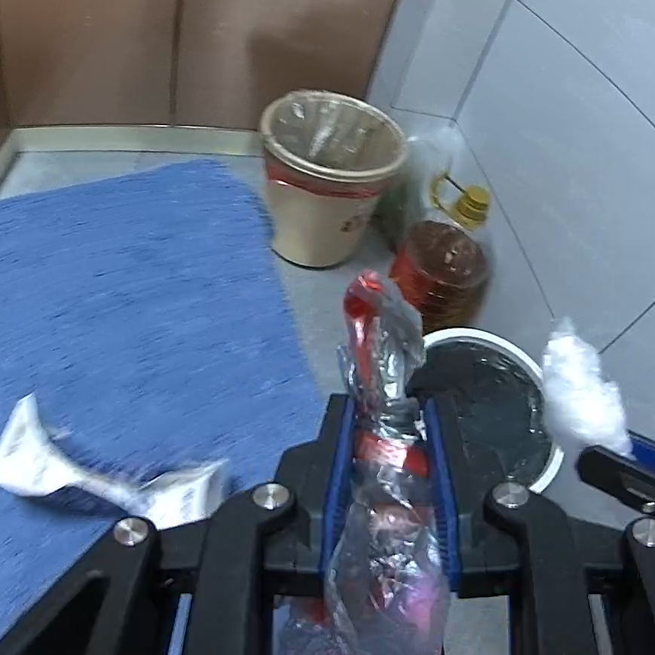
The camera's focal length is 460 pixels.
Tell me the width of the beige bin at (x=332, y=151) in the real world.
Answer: ~233 mm.
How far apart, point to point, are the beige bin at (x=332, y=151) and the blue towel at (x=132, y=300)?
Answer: ~706 mm.
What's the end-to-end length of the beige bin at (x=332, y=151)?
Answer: ~348 mm.
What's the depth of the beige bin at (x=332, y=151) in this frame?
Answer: ~922 mm.
